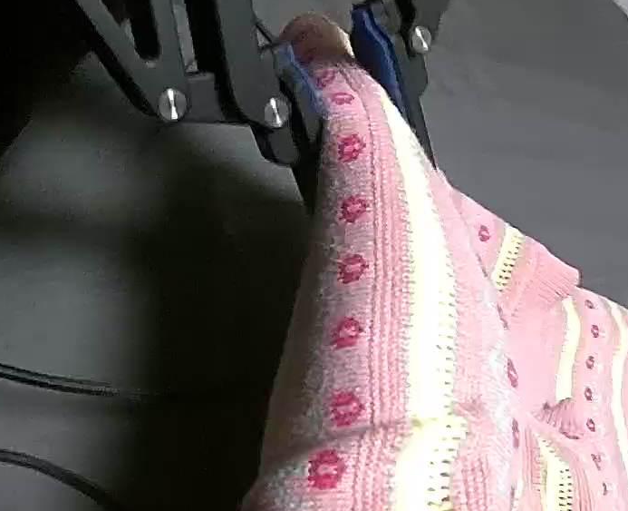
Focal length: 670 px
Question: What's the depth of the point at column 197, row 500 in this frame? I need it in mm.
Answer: It's 197 mm away.

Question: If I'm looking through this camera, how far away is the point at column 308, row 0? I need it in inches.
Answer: I'd estimate 16.0 in.

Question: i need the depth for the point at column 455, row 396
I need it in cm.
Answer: I'd estimate 11.6 cm.

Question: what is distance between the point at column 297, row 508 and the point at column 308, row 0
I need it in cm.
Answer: Straight line: 36.2 cm.

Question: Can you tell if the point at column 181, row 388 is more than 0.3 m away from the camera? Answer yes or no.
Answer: no

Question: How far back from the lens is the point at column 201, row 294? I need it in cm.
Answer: The camera is 24.1 cm from the point at column 201, row 294.

